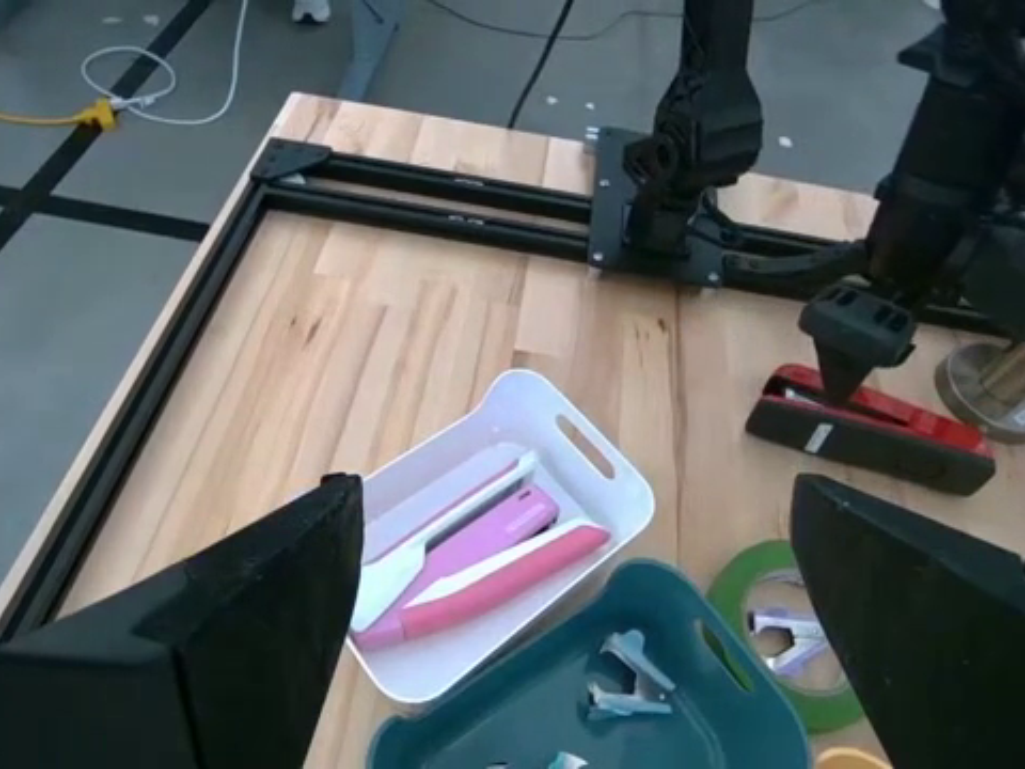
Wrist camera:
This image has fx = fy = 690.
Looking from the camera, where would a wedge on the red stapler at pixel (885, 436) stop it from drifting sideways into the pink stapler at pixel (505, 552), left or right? left
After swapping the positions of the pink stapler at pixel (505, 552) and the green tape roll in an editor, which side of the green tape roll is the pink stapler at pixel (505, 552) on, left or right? right
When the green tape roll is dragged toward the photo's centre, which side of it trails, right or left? right
